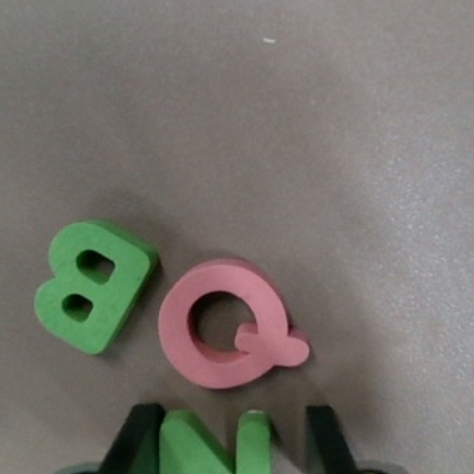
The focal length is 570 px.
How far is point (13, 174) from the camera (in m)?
0.150
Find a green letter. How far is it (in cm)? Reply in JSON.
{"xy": [195, 460], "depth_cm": 14.8}
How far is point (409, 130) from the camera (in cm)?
14.6
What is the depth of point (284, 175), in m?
0.148
